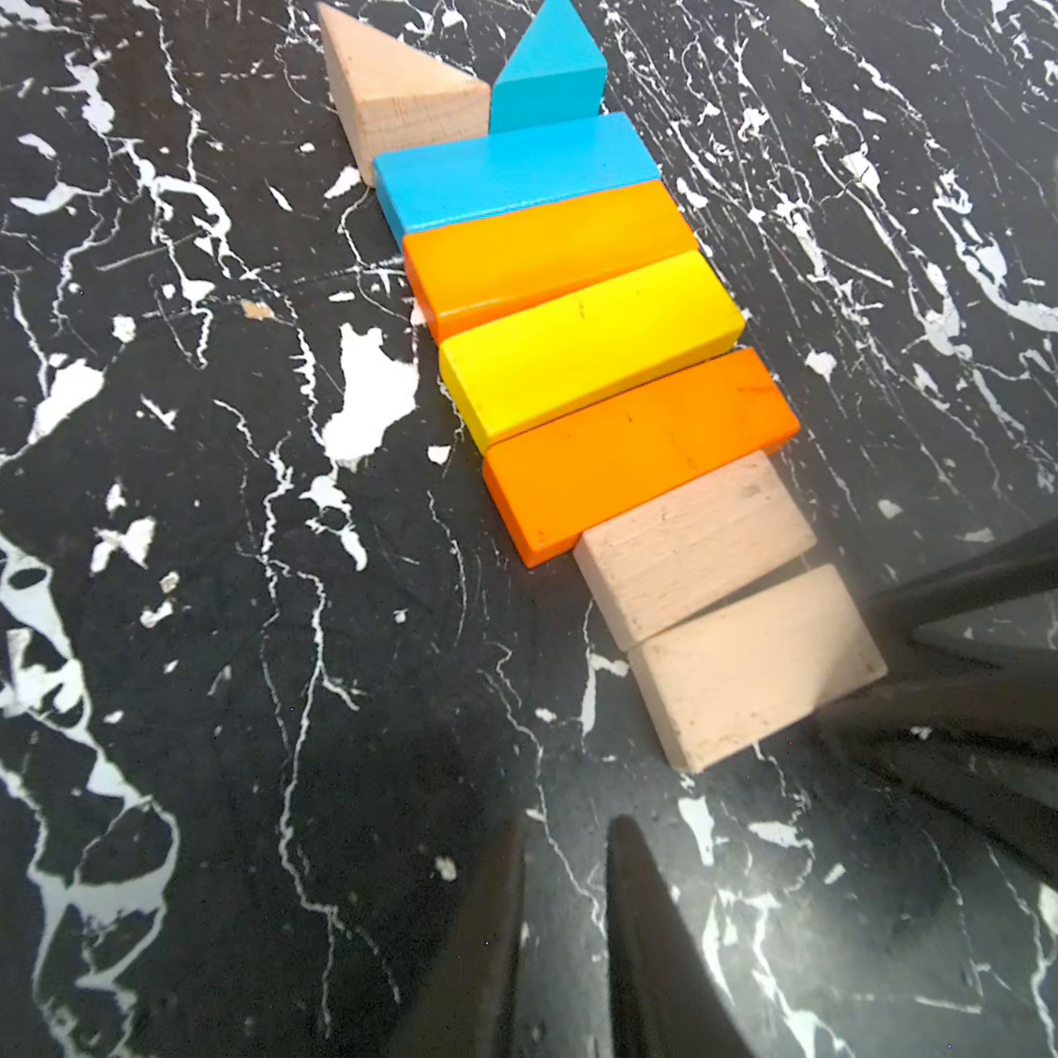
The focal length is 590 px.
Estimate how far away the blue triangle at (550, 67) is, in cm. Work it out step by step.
Physical span: about 3.3 cm
Edge pixels: (504, 67), (607, 67)
Span in pixels = 607 - 504 = 103 px
Depth = focal length * physical span / span in pixels = 590 * 3.3 / 103 = 18.9 cm
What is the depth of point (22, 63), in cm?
18.5
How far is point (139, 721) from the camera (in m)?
0.129
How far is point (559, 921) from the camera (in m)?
0.131
